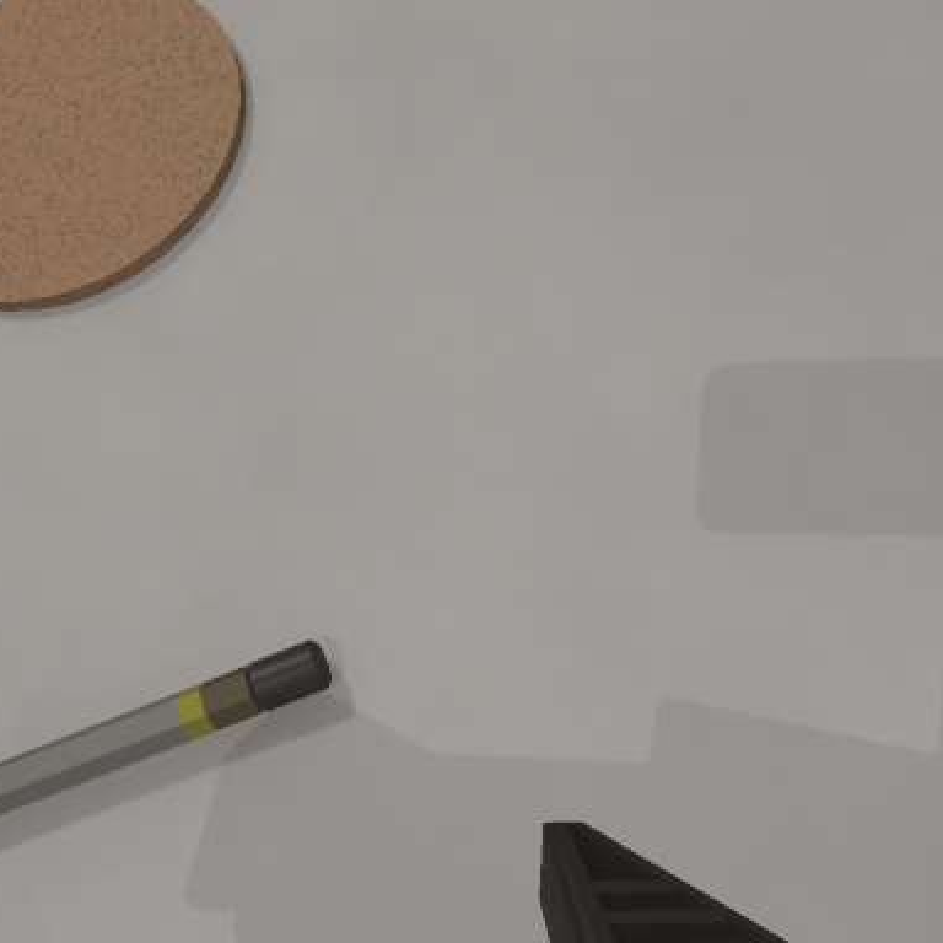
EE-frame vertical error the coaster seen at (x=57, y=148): up 0.069 meters
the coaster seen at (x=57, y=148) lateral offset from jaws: left 0.055 meters
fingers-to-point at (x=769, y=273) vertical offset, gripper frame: up 0.048 meters
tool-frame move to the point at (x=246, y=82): left 0.013 meters; up 0.083 meters; forward 0.158 meters
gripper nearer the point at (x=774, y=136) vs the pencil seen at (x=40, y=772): the pencil seen at (x=40, y=772)
